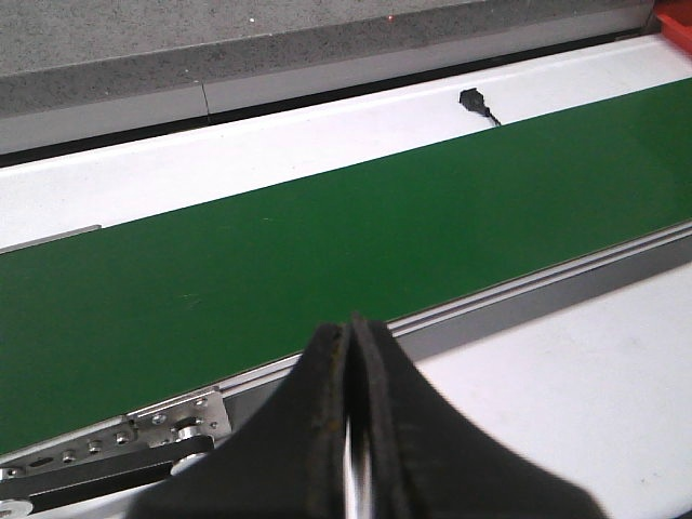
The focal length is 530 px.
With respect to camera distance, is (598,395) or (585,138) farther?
(585,138)

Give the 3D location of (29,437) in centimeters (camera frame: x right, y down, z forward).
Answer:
(-17.4, 11.1, 29.3)

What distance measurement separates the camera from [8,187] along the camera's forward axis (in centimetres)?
51.4

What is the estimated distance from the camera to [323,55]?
1.835 ft

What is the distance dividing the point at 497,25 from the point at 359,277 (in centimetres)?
39.6

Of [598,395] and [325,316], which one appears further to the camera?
[598,395]

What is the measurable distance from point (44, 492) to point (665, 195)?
46.3 centimetres

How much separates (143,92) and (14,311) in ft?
0.866

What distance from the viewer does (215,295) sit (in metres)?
0.356

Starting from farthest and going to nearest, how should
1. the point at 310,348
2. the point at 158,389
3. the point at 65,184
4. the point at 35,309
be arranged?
the point at 65,184
the point at 35,309
the point at 158,389
the point at 310,348

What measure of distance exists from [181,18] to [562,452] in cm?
51.2

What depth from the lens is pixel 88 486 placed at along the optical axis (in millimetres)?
293

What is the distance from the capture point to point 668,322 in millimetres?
426

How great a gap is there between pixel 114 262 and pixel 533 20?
52.7 cm

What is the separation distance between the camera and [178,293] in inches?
14.04

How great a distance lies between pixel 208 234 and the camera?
0.391 m

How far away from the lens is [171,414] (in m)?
0.313

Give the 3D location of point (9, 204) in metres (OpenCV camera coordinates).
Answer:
(-0.315, -0.029, 0.499)

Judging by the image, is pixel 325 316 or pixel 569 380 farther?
pixel 569 380

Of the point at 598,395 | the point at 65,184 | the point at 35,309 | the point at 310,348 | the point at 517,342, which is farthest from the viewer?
the point at 65,184

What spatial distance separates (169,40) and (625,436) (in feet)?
1.661

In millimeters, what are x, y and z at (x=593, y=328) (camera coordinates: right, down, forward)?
(194, 73, 422)

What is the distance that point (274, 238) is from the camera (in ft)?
1.277
